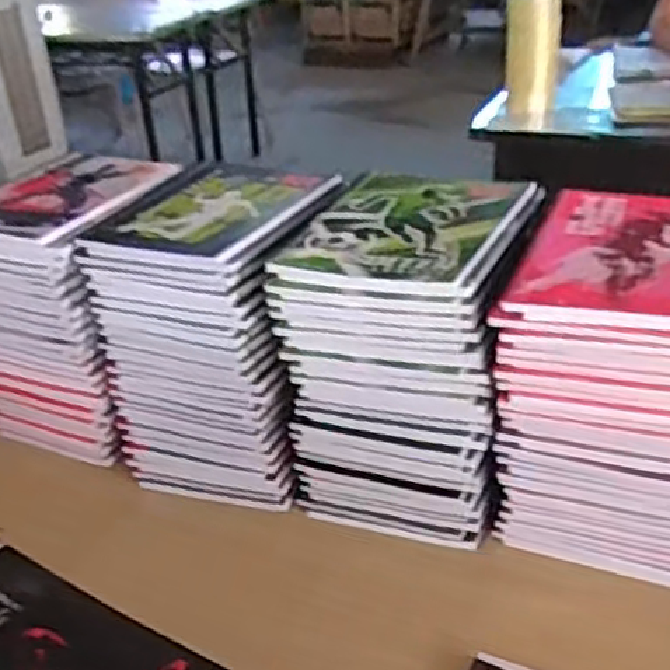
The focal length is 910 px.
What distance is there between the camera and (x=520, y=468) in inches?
27.91

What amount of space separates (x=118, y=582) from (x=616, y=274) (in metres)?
0.42

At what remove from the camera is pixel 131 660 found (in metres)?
0.35

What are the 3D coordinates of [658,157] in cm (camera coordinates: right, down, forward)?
(73.3, -39.4, 223.2)

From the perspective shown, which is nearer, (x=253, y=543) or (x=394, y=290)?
(x=394, y=290)

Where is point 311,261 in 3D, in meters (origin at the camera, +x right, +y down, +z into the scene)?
(-0.018, -0.054, 0.702)

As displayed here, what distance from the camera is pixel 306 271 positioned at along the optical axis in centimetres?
69.8

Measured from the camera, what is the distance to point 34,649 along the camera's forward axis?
367 millimetres

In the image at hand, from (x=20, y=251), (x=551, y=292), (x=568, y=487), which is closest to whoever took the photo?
(x=551, y=292)

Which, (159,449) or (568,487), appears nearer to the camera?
(568,487)

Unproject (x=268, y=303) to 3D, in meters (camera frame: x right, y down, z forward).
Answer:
(-0.053, -0.023, 0.722)

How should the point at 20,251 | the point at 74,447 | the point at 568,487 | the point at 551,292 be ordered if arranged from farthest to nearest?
the point at 74,447
the point at 20,251
the point at 568,487
the point at 551,292

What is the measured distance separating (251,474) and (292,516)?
0.177 ft

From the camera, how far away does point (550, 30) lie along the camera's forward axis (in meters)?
2.41

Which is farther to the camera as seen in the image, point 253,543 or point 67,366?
point 67,366

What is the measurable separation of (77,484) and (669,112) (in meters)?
1.92

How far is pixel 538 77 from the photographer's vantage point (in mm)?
2461

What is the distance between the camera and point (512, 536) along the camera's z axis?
2.442ft

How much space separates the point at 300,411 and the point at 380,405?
0.07m

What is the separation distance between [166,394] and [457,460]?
27.2 centimetres

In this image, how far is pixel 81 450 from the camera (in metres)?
0.89

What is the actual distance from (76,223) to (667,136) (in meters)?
1.74

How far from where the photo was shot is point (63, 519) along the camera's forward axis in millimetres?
750
